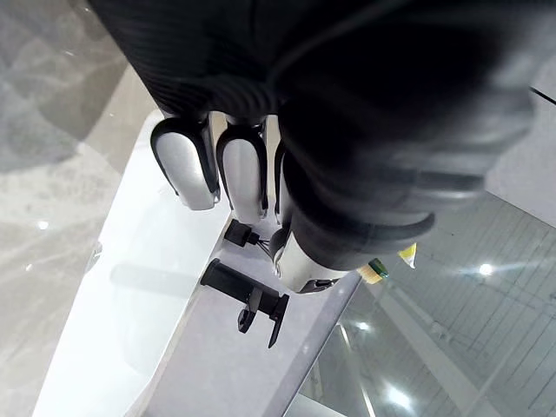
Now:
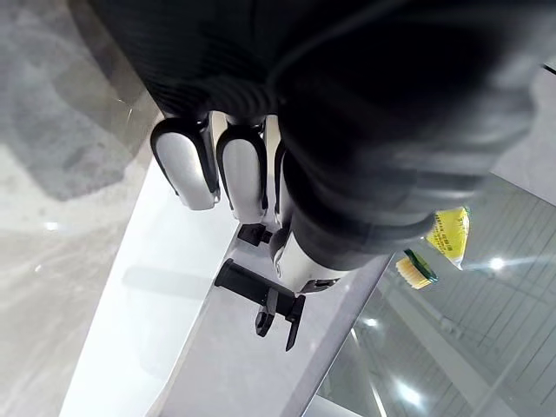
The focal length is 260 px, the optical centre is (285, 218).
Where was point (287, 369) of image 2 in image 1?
[272, 368]
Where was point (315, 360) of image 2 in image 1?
[299, 359]
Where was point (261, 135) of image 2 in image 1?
on the gripper
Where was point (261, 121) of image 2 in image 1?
on the gripper
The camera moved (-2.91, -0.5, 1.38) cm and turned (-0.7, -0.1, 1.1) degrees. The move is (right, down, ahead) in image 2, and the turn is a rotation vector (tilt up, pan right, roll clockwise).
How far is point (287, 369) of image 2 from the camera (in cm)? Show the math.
Same point in image 1: (272, 368)
Lens distortion: small
With the camera's turn undone = (272, 368) rotated by (0.7, 0.1, -1.1) degrees = (275, 364)
Parallax in x = 275 - 287 = -12 px
Pixels from centre = 275 - 285 = -10 px
Depth = (focal length × move right - pixels from centre × move ahead) / parallax = (260 × (-2.91) - (-10) × 1.38) / (-12) = (-756.6 - (-13.8)) / (-12) = -742.8 / (-12) = 61.9 cm
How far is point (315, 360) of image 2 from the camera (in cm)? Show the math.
Same point in image 1: (299, 359)
Lens distortion: small
With the camera's turn undone = (299, 359) rotated by (0.7, 0.1, -1.1) degrees = (302, 355)
Parallax in x = 302 - 315 = -13 px
Pixels from centre = 302 - 285 = 17 px
Depth = (focal length × move right - pixels from centre × move ahead) / parallax = (260 × (-2.91) - 17 × 1.38) / (-13) = (-756.6 - 23.46) / (-13) = -780.06 / (-13) = 60.0 cm
